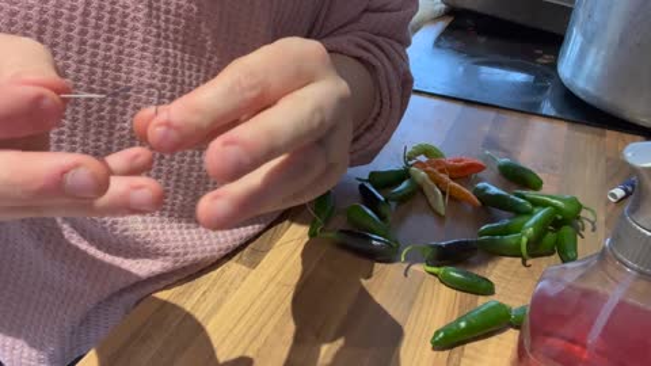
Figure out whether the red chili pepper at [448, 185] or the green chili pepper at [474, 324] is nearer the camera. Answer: The green chili pepper
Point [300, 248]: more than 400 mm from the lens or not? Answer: Yes
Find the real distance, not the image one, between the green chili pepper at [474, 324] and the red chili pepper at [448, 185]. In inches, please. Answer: ~8.2 in
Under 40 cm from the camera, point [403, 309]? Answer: No
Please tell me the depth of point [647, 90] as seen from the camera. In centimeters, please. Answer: ~117.5 cm
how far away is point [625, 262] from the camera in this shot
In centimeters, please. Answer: ~71.0 cm
